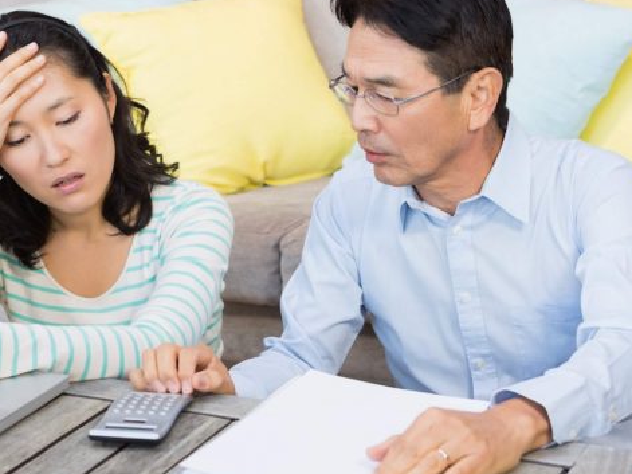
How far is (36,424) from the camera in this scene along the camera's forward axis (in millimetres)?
1360

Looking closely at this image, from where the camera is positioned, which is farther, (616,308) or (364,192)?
(364,192)

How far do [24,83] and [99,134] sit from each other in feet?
0.41

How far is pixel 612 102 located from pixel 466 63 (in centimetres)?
117

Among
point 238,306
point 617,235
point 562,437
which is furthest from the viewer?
point 238,306

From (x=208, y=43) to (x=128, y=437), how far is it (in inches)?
66.8

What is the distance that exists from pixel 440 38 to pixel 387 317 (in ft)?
1.25

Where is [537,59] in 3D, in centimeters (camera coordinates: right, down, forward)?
(43, -34, 269)

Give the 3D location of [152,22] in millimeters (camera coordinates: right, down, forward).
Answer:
(-346, -453, 2905)

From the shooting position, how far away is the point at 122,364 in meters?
1.57

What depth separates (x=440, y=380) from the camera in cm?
177

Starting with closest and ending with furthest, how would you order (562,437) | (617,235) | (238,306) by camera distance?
(562,437) → (617,235) → (238,306)

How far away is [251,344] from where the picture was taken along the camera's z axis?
263 cm

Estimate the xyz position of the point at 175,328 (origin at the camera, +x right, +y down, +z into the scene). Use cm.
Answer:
(-17, 11, 164)

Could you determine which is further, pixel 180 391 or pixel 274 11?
pixel 274 11

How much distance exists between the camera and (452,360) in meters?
1.75

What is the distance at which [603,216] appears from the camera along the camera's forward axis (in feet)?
5.17

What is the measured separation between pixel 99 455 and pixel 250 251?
49.9 inches

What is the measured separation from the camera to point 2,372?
1469 millimetres

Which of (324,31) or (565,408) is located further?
(324,31)

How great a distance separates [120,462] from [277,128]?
64.7 inches

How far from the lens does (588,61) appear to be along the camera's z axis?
2.65 m

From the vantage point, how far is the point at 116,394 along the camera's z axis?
57.0 inches
